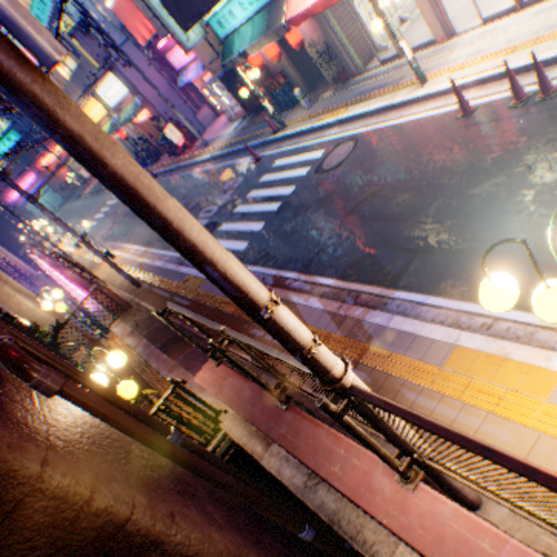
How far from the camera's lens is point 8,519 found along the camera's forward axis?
354 centimetres

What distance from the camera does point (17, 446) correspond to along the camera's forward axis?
145 inches

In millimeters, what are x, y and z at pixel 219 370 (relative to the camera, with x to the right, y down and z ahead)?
(-914, 1504, 7892)

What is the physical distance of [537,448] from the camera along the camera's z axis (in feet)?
14.4

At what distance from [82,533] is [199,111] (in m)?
30.5

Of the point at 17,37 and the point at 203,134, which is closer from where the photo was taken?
the point at 17,37

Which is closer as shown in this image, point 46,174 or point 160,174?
point 160,174

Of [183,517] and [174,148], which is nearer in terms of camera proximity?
[183,517]

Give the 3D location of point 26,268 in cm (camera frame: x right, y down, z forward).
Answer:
(-2092, -30, 4548)

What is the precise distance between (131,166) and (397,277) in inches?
253

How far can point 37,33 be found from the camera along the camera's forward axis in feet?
7.93

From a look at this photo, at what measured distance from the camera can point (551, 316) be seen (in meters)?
2.97

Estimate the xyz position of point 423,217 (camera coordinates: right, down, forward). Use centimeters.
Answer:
(275, -108, 925)

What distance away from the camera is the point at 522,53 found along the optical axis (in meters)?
10.6

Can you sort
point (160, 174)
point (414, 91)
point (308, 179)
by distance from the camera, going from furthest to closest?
point (160, 174) → point (308, 179) → point (414, 91)

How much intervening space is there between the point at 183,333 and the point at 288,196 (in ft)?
27.2

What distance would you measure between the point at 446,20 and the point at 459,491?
13.3m

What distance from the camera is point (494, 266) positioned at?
6.99 meters

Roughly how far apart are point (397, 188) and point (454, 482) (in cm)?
770

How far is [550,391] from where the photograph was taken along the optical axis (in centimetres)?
474

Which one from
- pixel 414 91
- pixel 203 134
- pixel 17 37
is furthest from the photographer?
pixel 203 134

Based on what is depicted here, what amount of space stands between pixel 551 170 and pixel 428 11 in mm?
8002

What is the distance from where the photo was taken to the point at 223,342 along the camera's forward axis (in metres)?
5.70
